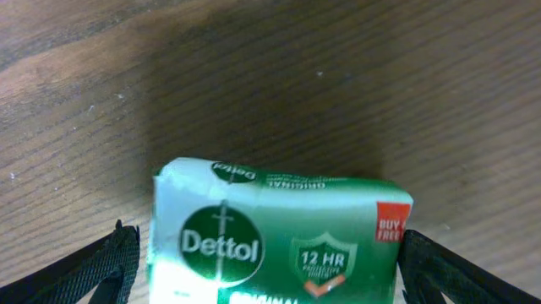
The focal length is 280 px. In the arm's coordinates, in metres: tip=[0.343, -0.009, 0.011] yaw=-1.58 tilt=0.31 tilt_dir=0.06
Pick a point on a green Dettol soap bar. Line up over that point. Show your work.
Green Dettol soap bar: pixel (279, 236)
Going straight down, the gripper lands at: (267, 251)
Offset right in the picture ≈ 0.004 m
Offset up in the picture ≈ 0.009 m
Picture right, in the arm's axes = (cos(yaw), sin(yaw)) = (cos(-1.58), sin(-1.58)) = (-0.009, -1.000)
Picture up, in the arm's axes = (-sin(yaw), cos(yaw)) = (1.000, -0.009)
Move = offset right × picture right + offset up × picture up = 0.004 × (-0.009, -1.000) + 0.009 × (1.000, -0.009) = (0.009, -0.004) m
Goal = tip + move = (0.343, -0.009) + (0.009, -0.004) = (0.352, -0.013) m
Distance to move = √(0.009² + (-0.004)²) = 0.010 m
Lined up before moving (within 0.02 m)? 0.010 < 0.02, so yes
